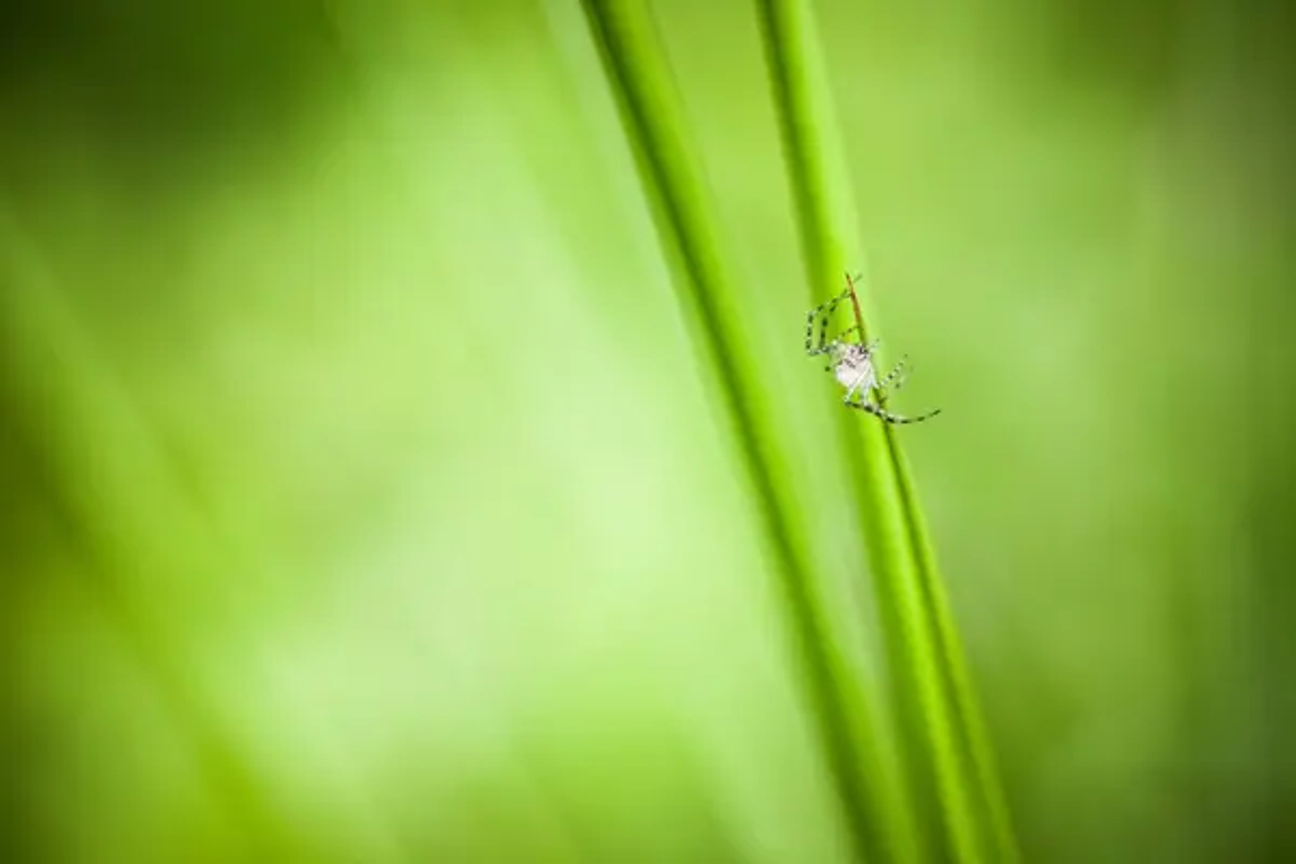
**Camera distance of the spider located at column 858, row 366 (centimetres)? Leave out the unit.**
12.3

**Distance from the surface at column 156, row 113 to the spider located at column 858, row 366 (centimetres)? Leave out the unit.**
6.1

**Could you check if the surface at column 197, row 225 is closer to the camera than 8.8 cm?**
no

